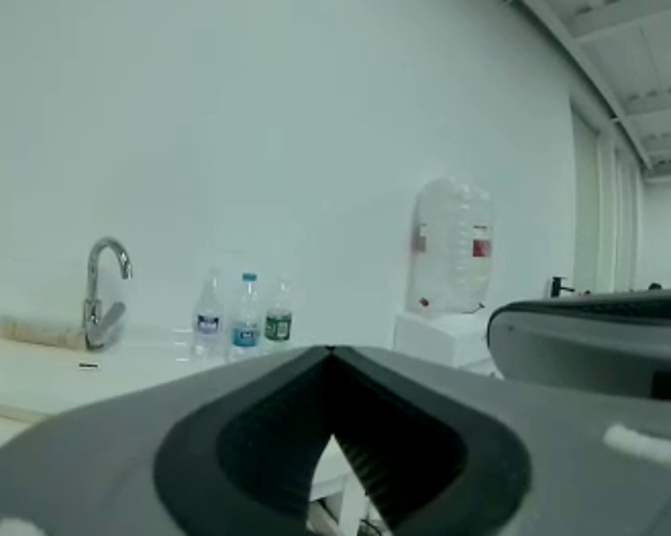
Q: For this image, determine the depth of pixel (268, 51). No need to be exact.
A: 75 centimeters
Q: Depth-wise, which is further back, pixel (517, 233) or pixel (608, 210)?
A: pixel (608, 210)
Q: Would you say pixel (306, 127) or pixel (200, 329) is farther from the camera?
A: pixel (306, 127)
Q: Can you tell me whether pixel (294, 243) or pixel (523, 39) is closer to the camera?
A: pixel (294, 243)
